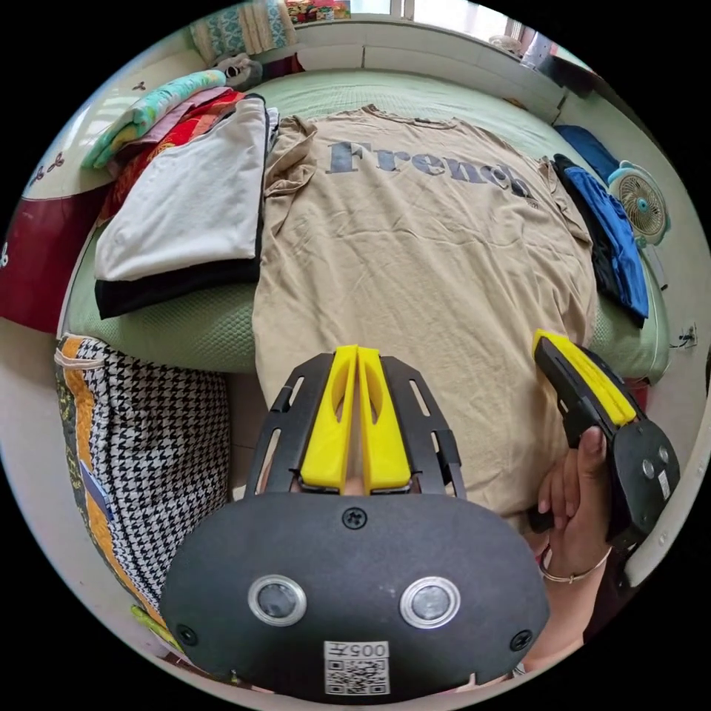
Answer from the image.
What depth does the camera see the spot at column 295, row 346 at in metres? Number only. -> 0.200
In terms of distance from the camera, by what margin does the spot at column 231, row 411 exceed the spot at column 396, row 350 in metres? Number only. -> 0.500
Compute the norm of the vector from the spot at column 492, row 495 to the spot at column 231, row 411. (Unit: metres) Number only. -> 0.834
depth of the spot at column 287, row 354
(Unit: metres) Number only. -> 0.197
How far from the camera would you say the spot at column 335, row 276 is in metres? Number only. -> 0.219
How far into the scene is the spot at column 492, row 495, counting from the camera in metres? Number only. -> 0.171
